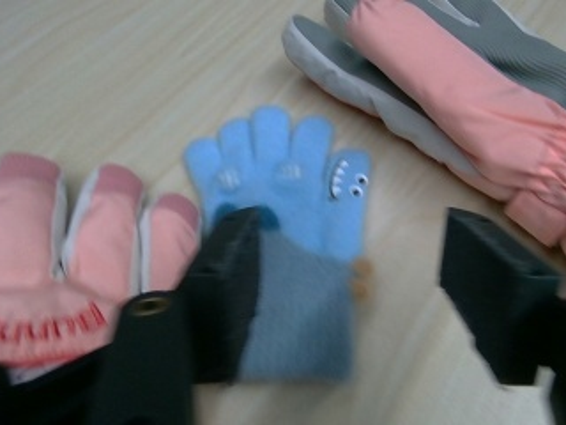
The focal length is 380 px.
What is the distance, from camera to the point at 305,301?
0.14 meters

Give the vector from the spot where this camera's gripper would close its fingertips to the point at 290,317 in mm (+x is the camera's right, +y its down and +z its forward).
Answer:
(-18, 32, 28)

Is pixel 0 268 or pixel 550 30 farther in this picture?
pixel 550 30

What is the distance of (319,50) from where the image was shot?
18.6 cm

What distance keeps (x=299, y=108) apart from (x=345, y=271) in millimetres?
100

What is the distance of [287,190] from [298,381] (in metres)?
0.08

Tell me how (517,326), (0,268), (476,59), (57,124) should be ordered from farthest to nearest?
(57,124)
(476,59)
(0,268)
(517,326)

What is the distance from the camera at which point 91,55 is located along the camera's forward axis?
249 mm

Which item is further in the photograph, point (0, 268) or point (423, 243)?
point (423, 243)

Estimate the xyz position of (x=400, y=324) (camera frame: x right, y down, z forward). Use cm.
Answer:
(4.7, 4.5, 14.8)

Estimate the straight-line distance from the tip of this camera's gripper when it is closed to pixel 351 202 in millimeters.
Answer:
60

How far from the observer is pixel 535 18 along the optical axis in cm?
23.0

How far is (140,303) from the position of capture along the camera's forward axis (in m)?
0.07

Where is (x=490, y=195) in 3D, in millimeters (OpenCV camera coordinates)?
(90, -7, 157)

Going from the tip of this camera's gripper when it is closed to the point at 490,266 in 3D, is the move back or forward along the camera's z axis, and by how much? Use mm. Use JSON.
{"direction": "back", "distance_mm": 36}

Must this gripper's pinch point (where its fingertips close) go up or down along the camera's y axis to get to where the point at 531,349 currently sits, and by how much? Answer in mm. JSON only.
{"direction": "down", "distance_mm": 20}

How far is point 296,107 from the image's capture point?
8.27 inches

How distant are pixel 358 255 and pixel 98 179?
0.12 meters

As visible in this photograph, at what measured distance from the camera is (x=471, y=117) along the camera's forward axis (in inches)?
5.50

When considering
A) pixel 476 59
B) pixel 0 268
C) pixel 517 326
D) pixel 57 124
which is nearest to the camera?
pixel 517 326

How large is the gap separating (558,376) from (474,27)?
18.4 centimetres

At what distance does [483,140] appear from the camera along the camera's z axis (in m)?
0.14

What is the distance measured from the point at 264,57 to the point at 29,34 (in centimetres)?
16.1

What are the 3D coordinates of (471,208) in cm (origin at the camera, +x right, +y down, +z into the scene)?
(8.7, -0.2, 16.9)

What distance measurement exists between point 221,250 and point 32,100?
0.707 ft

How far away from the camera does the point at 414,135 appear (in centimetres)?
17.0

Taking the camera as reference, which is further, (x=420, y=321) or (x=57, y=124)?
(x=57, y=124)
